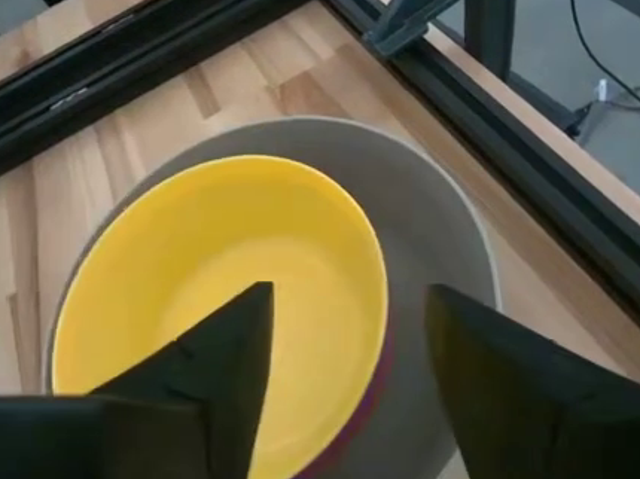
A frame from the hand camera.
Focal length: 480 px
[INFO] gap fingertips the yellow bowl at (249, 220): 4 in
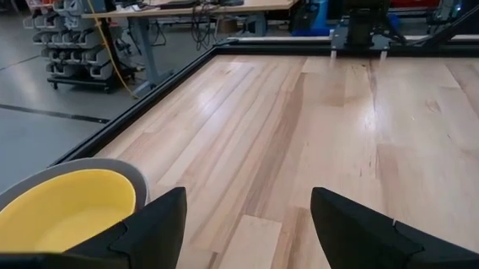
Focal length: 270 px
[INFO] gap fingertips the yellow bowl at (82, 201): 9 in
